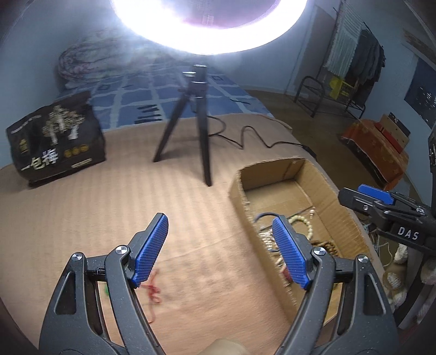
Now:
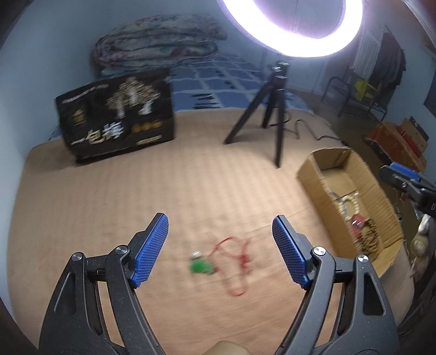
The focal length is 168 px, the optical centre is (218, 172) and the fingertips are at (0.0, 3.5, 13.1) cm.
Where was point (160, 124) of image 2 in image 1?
[87, 147]
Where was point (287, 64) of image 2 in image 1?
[202, 65]
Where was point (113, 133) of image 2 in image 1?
[50, 159]
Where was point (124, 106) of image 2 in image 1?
[56, 133]
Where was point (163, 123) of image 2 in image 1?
[89, 146]
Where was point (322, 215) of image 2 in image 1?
[253, 245]
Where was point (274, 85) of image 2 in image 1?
[191, 92]
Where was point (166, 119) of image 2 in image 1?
[91, 142]
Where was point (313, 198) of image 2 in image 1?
[244, 224]
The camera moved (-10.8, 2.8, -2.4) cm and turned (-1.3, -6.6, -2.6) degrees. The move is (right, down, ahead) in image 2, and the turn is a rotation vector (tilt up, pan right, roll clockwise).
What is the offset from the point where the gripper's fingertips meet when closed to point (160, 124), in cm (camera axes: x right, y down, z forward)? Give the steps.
Match in image 1: (87, 147)
Lens distortion: too large to triangulate
Depth ≈ 30.0 cm
Right of the camera ≈ -11.1 cm
Down from the camera ≈ -9.2 cm
Offset = (right, down, depth) − fingertips = (-11.1, -9.2, 30.0) − (0.0, 3.5, 13.1) = (-11.1, -12.7, 16.9) cm
If I closed now, would that point be between the fingertips? no
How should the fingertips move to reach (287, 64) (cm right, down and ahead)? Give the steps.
Match in image 1: (202, 65)
Lens distortion: too large to triangulate
Depth ≈ 22.9 cm
Right of the camera ≈ 11.8 cm
Down from the camera ≈ -18.7 cm
Offset = (right, down, depth) − fingertips = (11.8, -18.7, 22.9) − (0.0, 3.5, 13.1) = (11.8, -22.2, 9.8) cm
If I closed now, would that point be between the fingertips? no
